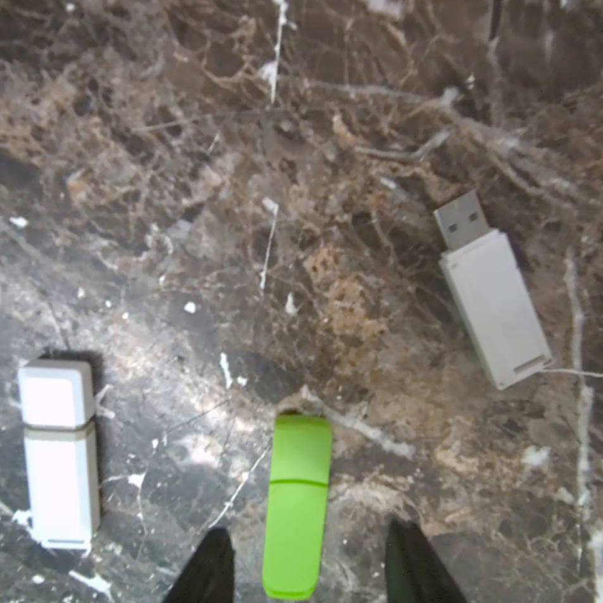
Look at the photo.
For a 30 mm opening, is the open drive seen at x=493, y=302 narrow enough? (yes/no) yes
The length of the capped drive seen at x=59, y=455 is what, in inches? about 2.3 in
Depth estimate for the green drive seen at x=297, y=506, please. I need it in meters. about 0.131 m
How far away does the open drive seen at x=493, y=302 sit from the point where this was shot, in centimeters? about 12.0 cm
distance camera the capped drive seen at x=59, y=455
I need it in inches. about 4.9 in
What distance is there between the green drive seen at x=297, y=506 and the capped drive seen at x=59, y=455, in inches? about 2.9 in
